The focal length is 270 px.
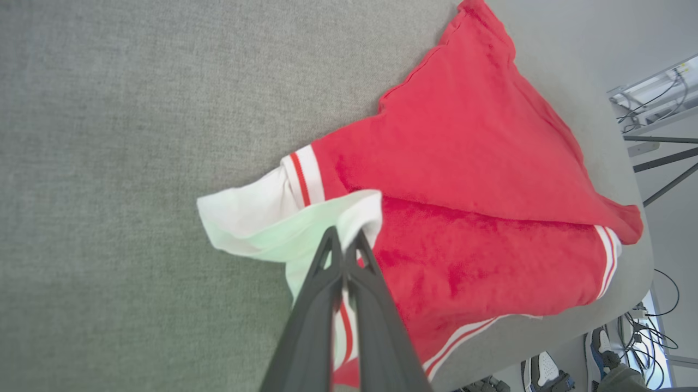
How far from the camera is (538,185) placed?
0.23 m

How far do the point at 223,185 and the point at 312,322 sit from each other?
0.10 metres

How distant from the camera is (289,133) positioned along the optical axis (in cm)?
16.1

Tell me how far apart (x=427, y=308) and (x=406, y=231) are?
0.05 meters

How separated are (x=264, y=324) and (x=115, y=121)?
0.13 metres

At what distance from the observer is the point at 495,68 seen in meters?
0.26

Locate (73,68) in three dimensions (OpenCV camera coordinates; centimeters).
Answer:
(-13.5, -6.0, 12.4)

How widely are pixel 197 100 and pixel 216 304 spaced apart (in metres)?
0.11

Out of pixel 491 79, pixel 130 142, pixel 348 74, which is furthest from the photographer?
pixel 491 79

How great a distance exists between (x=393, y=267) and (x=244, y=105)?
0.13 m

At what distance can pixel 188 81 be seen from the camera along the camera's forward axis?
0.14 m

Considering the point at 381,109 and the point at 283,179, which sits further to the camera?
the point at 381,109

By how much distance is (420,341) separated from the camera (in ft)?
0.55

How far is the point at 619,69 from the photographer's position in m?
1.03

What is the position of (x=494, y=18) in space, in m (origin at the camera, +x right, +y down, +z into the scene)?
(0.151, -0.176, 0.269)

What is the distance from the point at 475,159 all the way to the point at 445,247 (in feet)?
0.26

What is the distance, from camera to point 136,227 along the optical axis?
4.94 inches

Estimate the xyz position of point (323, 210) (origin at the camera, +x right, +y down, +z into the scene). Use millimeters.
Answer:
(-11, 10, 123)

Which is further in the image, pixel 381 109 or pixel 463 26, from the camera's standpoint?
pixel 463 26

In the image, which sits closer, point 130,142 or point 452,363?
point 130,142

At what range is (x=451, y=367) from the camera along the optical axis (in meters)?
0.21

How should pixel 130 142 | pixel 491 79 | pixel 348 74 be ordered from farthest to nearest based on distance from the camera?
pixel 491 79, pixel 348 74, pixel 130 142

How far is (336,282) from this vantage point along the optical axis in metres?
0.07
